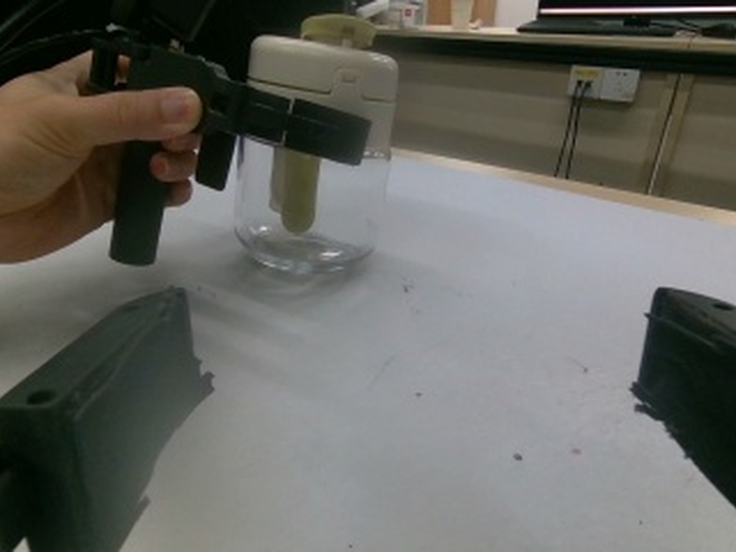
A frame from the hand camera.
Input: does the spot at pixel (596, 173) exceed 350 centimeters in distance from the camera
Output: no
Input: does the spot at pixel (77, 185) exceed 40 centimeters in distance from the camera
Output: no
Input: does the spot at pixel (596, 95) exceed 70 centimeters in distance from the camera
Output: yes
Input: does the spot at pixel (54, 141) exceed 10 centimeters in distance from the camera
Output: yes
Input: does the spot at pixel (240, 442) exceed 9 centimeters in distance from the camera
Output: yes
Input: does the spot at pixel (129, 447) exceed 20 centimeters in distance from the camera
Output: no
